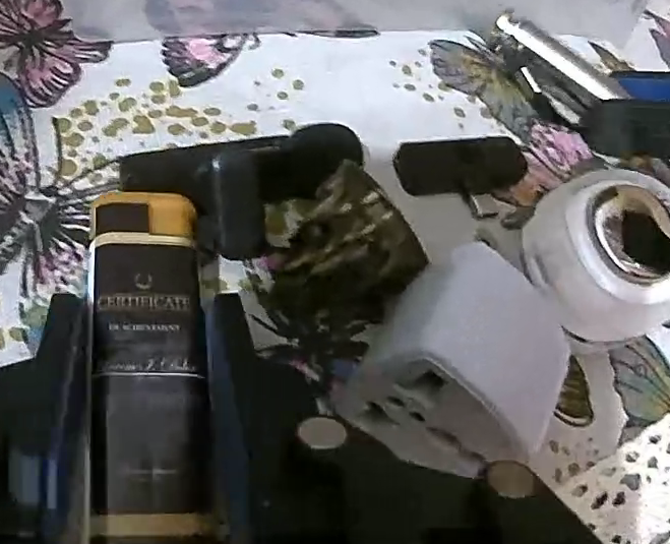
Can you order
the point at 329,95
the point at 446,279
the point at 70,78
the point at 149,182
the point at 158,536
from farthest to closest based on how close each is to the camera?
the point at 329,95
the point at 70,78
the point at 149,182
the point at 446,279
the point at 158,536

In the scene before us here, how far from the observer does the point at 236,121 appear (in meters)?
0.166

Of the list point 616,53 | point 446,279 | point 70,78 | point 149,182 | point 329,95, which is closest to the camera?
point 446,279

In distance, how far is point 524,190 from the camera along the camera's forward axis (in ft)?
0.614

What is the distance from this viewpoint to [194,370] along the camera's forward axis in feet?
0.364

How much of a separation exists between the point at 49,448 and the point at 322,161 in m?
0.100

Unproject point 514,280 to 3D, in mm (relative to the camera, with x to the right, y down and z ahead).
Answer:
(35, 3, 118)

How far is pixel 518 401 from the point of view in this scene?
108 millimetres

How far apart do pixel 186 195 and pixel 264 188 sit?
0.064ft

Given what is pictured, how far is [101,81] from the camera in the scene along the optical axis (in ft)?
0.520

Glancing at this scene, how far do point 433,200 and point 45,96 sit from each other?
0.365 ft

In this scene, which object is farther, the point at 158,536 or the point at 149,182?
the point at 149,182

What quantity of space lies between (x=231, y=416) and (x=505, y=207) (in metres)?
0.118

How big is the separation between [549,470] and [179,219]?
0.102 m

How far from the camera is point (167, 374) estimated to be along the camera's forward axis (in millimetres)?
109

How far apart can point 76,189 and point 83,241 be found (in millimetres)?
15

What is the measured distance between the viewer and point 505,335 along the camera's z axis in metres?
0.111

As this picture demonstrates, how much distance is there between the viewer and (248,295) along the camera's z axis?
0.456ft

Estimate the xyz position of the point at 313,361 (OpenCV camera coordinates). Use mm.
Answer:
(-4, 19, 135)

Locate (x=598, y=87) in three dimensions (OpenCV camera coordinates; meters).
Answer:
(0.096, -0.058, 0.199)

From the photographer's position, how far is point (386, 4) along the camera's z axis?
0.655 ft

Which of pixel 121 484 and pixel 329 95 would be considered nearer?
pixel 121 484

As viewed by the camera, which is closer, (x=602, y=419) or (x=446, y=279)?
(x=446, y=279)
